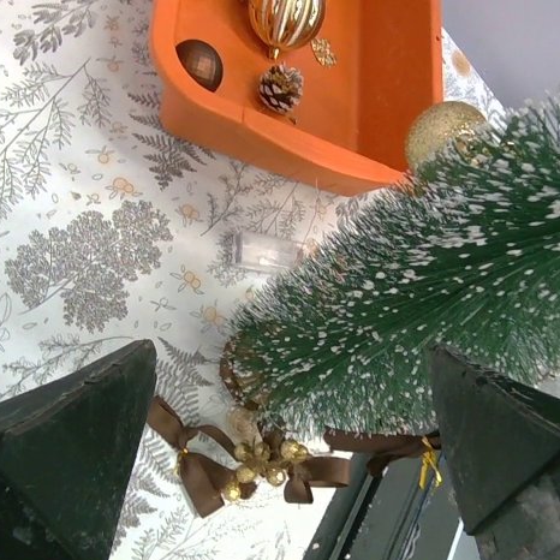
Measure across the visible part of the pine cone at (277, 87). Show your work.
True size ≈ 4.4 cm
Edge pixels: (258, 82), (302, 95)
Size in the image = √((302 − 258)² + (95 − 82)²) = 46 px
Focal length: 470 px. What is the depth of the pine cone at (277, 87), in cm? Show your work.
Depth = focal length × true size ÷ size in the image = 470 × 4.4 ÷ 46 = 45.0 cm
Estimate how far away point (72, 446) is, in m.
0.095
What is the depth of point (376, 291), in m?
0.171
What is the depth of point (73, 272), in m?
0.356
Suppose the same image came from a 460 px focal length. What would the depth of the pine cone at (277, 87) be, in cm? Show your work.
Depth = focal length × true size ÷ size in the image = 460 × 4.4 ÷ 46 = 44.0 cm
